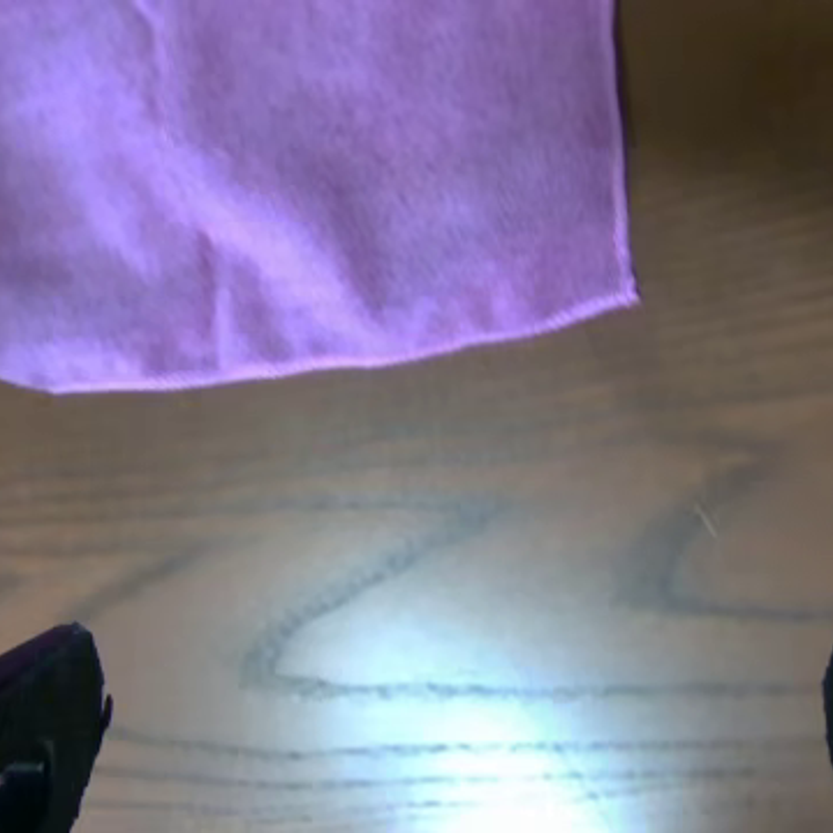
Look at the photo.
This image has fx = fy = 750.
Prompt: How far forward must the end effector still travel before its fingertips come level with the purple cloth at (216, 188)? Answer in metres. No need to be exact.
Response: 0.19 metres

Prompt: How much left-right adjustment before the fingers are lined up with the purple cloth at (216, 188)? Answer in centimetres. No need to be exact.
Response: left by 8 centimetres

